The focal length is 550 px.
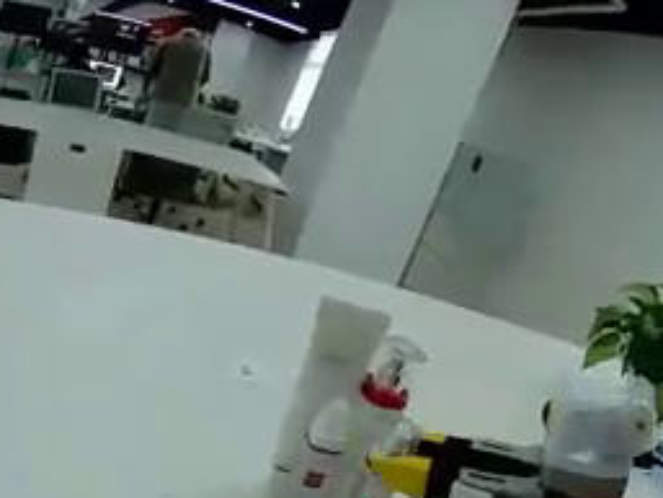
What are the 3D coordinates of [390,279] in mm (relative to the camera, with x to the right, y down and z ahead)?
(345, 177, 3170)

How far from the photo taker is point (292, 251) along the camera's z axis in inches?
114.96

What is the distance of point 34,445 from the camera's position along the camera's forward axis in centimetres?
38.2

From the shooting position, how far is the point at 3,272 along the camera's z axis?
0.670 metres

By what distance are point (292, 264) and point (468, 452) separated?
866 millimetres

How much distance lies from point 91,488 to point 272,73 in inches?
235.77

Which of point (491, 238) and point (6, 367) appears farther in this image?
point (491, 238)

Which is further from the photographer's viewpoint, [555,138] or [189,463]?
[555,138]

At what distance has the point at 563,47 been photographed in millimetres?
3325

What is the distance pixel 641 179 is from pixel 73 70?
374.9cm

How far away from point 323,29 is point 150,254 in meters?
5.395

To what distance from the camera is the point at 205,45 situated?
3819mm

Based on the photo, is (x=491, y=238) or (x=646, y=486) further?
(x=491, y=238)

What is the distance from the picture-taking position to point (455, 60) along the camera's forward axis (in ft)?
9.216

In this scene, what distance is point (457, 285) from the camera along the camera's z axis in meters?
3.606

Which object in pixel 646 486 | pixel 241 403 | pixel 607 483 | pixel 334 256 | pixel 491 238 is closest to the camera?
pixel 607 483

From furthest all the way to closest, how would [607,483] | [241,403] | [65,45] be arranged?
1. [65,45]
2. [241,403]
3. [607,483]

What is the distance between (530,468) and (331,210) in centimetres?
257.2

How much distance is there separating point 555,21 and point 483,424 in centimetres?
356.4

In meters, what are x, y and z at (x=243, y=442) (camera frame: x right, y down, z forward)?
(-0.086, 0.186, 0.501)

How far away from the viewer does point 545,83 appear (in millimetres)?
3395

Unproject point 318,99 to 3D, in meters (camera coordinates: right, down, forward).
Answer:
(-0.071, -0.879, 3.100)

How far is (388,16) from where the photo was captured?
2.634 m
